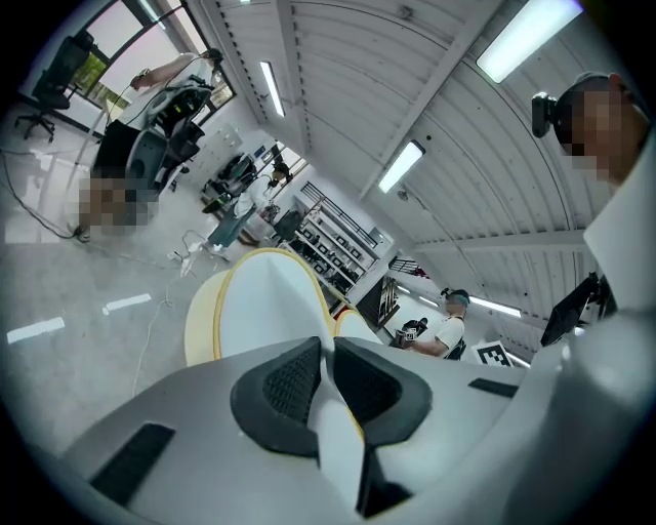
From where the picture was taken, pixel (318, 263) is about 3.60 metres away.
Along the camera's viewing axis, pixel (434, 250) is 3.09 metres out.
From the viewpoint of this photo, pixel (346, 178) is 3.84 metres away.
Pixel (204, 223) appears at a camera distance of 2.45 metres.
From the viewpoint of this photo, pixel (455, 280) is 3.61 metres away.
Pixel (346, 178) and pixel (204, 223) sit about 3.51 metres from each other.
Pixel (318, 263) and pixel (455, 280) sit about 3.78 metres from each other.
